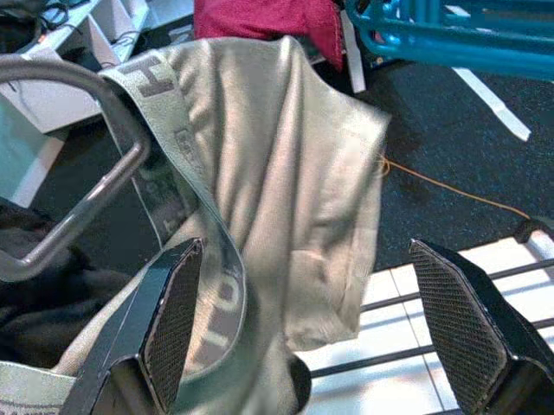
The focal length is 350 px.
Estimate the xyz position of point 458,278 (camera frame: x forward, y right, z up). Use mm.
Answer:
(87, 45, -20)

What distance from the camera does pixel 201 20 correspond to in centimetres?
108.6

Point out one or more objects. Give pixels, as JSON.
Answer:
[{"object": "garment", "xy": [286, 173]}]

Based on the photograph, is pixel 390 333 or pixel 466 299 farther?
pixel 390 333

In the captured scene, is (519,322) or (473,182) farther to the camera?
(473,182)

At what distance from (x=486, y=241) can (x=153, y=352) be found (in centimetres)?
89.0

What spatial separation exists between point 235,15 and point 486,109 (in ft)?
2.592

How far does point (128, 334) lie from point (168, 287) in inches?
0.56

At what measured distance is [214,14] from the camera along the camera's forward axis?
1.024 metres

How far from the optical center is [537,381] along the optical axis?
70mm

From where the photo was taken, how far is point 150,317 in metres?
0.074

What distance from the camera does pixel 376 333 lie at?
0.754 meters

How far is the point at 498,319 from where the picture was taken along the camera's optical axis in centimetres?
7.4

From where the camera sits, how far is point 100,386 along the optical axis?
64 mm

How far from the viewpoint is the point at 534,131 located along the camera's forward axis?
37.37 inches

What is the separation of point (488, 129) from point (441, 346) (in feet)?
3.572

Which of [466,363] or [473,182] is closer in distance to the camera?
[466,363]

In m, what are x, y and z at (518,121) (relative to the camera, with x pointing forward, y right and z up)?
(0.993, 0.683, 0.220)
